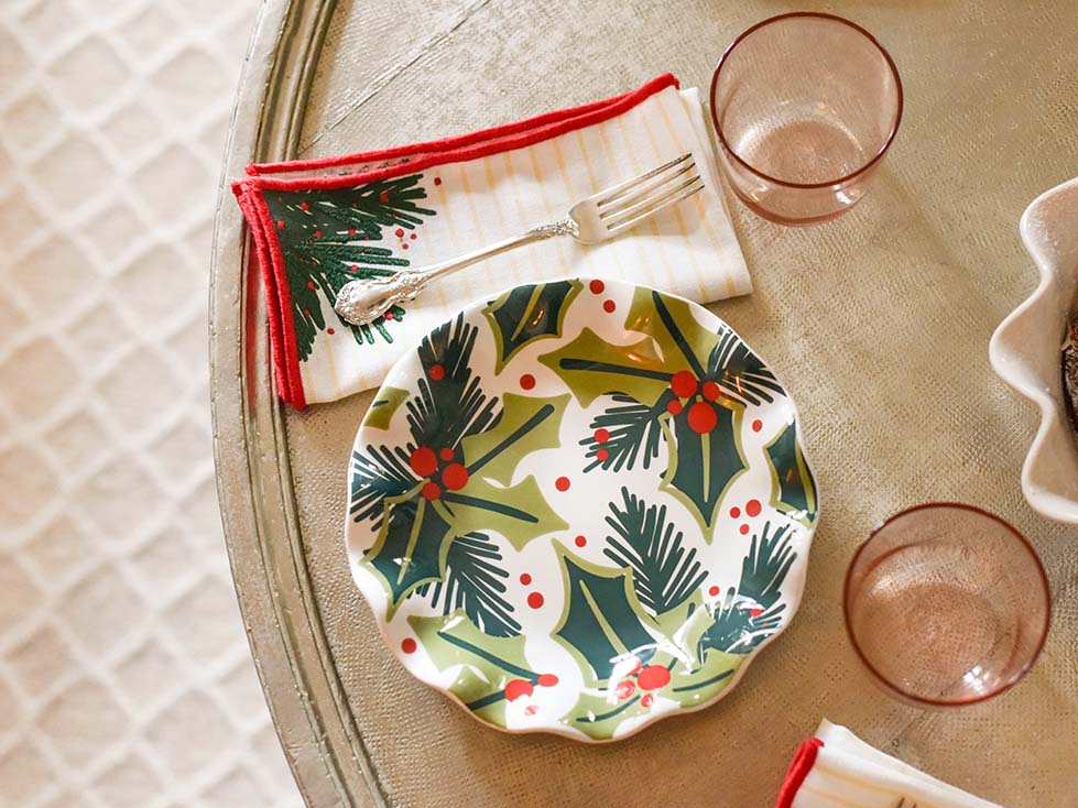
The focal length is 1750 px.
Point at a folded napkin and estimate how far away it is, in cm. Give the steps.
Position in the image: (472, 215)
Edges: (262, 277), (712, 166)
Size in the image = √((712 - 262)² + (277 - 166)²) = 463 px
True size ≈ 21.7 cm
Depth = focal length · true size / size in the image = 1750 · 21.7 / 463 = 82.0 cm
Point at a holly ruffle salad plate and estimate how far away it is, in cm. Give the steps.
Position in the image: (579, 509)
Edges: (350, 556), (805, 460)
Size in the image = √((805 - 350)² + (556 - 460)²) = 465 px
True size ≈ 21.0 cm
Depth = focal length · true size / size in the image = 1750 · 21.0 / 465 = 79.0 cm
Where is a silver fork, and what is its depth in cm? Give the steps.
Position in the image: (575, 224)
Edges: (335, 308), (697, 175)
Size in the image = √((697 - 335)² + (308 - 175)²) = 386 px
True size ≈ 18.0 cm
Depth = focal length · true size / size in the image = 1750 · 18.0 / 386 = 81.6 cm
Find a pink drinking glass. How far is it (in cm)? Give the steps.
Position in the image: (804, 113)
Edges: (784, 222), (821, 12)
Size in the image = √((821 - 784)² + (222 - 12)²) = 213 px
True size ≈ 9.9 cm
Depth = focal length · true size / size in the image = 1750 · 9.9 / 213 = 81.3 cm
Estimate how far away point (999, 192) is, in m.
0.819
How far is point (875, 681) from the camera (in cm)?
77.1
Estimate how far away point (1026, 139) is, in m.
0.824
